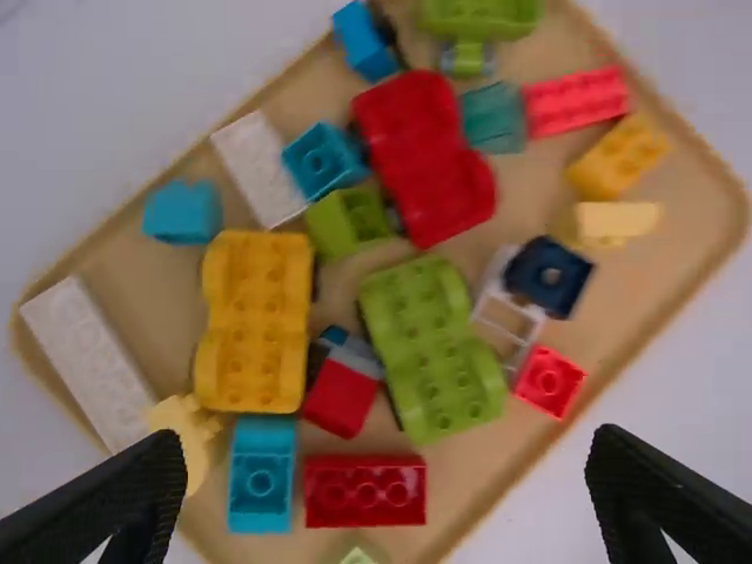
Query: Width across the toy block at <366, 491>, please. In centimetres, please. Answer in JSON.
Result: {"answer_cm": 3.6}
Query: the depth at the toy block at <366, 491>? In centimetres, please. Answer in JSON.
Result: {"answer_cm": 24.6}
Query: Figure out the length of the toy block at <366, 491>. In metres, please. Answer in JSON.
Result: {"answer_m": 0.067}
